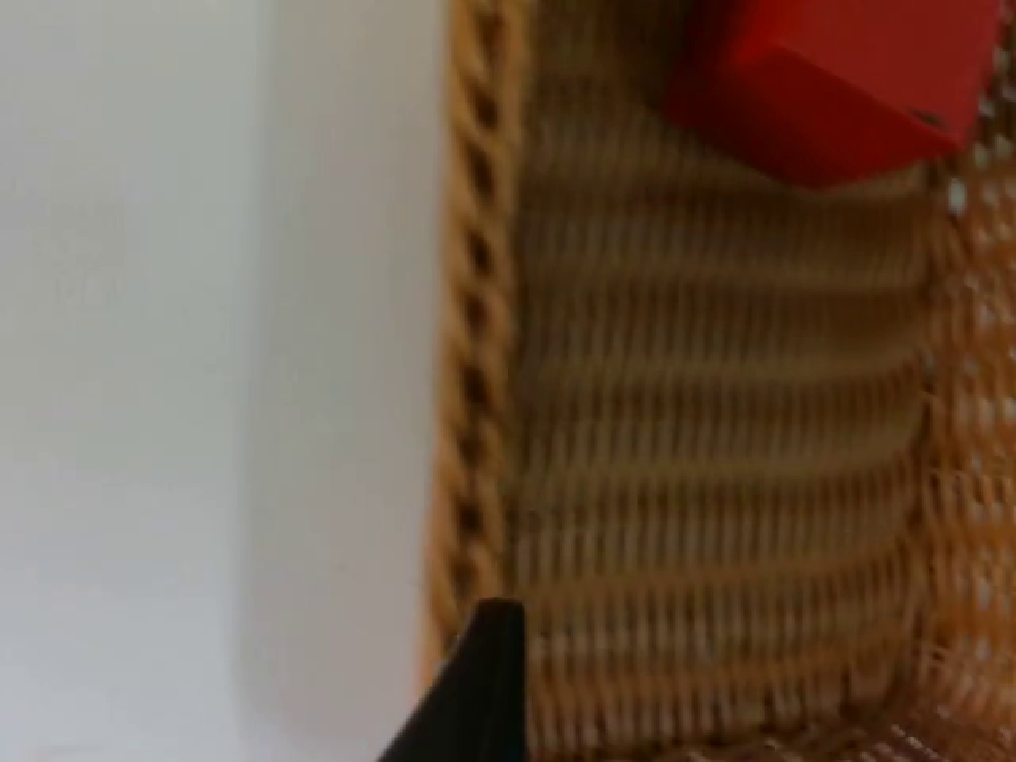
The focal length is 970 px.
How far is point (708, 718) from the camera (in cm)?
9.2
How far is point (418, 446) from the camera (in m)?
0.236
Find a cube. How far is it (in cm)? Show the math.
Location: (834, 81)
Endpoints: (667, 92), (978, 92)
Apparent size = 978 - 667 = 311 px
True size ≈ 6.7 cm
Depth = focal length * true size / apparent size = 970 * 6.7 / 311 = 20.9 cm
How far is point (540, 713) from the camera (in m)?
0.233
